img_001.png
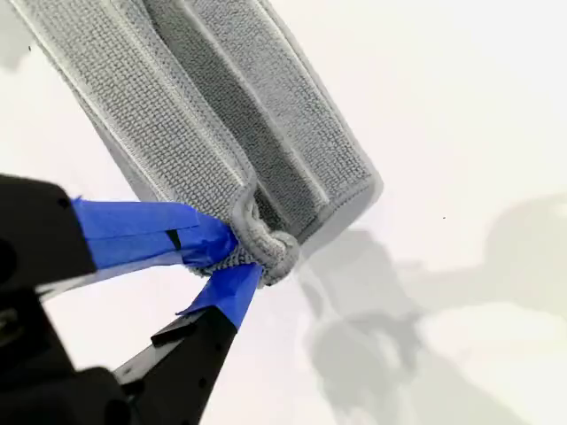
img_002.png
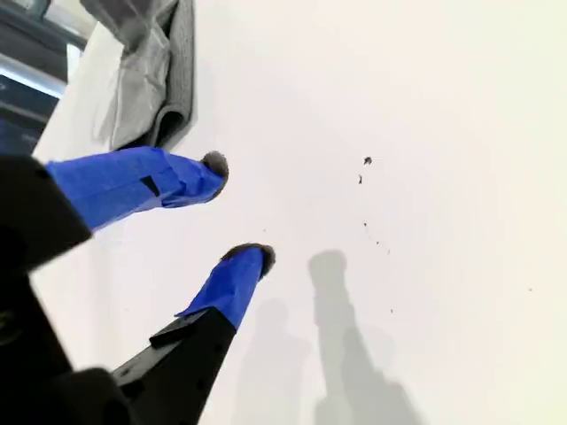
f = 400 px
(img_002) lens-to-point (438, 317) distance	129 mm.
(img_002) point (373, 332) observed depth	143 mm.
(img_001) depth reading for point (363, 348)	199 mm.
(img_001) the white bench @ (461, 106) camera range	166 mm.
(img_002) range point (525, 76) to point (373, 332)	100 mm.
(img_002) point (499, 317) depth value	117 mm.
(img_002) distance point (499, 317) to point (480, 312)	5 mm.
